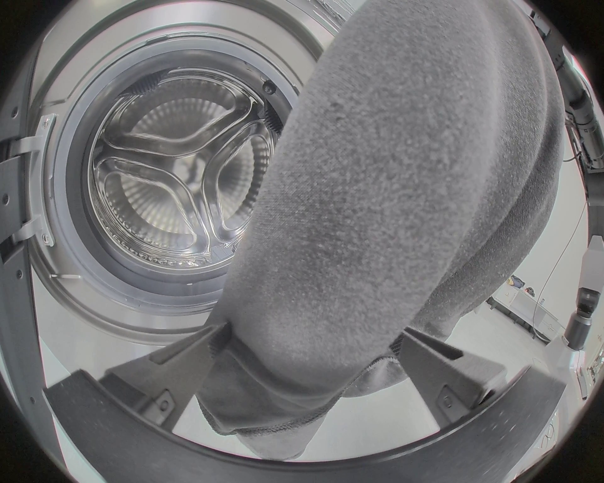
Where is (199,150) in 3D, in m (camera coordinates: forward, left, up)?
(0.331, 0.251, 0.225)

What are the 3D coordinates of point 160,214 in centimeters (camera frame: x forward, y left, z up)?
(34.3, 36.8, 7.1)

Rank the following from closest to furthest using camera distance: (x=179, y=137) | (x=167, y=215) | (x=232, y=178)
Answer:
(x=179, y=137) → (x=167, y=215) → (x=232, y=178)

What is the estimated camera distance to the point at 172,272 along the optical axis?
0.22 metres

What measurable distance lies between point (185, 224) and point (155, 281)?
0.26 m

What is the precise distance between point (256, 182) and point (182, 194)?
225 millimetres

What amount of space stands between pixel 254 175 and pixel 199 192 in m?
0.18

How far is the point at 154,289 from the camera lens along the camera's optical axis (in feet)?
0.55

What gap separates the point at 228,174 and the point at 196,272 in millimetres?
301

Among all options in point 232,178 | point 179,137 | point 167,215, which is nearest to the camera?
point 179,137

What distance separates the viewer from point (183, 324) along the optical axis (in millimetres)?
193

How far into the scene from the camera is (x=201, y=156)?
34.2cm

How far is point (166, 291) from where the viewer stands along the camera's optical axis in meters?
0.18

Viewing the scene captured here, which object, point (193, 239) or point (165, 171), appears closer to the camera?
point (165, 171)

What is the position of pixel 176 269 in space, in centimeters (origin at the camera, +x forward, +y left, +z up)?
(22.8, 20.6, -4.6)

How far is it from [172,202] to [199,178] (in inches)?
3.78

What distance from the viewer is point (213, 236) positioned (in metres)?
0.47

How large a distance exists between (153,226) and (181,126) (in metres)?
0.26

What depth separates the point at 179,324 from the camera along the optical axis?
19.0 centimetres

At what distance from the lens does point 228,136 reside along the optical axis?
36.3cm

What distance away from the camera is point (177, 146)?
0.976 feet

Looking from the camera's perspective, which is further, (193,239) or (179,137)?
(193,239)
